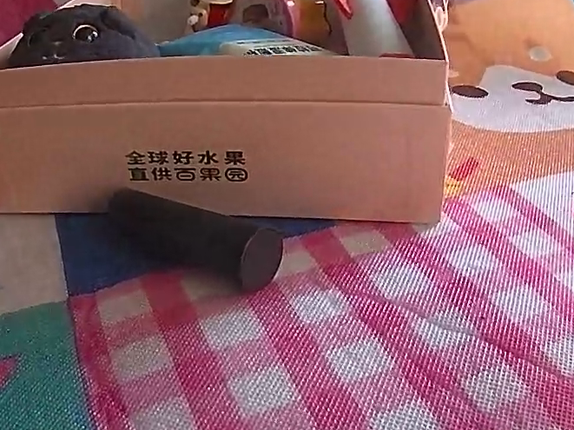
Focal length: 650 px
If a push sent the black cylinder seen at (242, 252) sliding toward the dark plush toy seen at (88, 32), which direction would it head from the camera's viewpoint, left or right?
Left.
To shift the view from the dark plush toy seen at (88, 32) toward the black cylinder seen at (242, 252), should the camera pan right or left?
Right.
